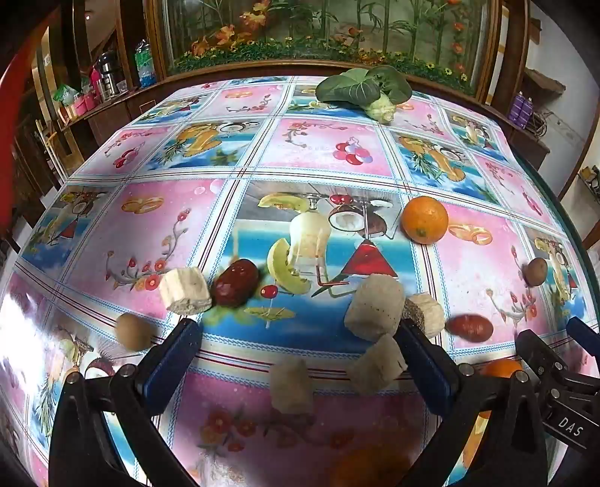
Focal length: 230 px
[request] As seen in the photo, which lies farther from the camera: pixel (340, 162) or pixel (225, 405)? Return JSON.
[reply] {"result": "pixel (340, 162)"}
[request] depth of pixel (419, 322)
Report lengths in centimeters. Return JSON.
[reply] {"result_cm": 9.6}
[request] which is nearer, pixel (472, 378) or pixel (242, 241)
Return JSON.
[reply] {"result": "pixel (472, 378)"}
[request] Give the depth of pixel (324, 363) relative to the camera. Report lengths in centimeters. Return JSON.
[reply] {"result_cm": 10.2}
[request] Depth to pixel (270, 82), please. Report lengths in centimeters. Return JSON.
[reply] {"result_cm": 35.4}
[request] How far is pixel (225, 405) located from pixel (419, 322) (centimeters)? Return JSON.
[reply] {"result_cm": 10.0}
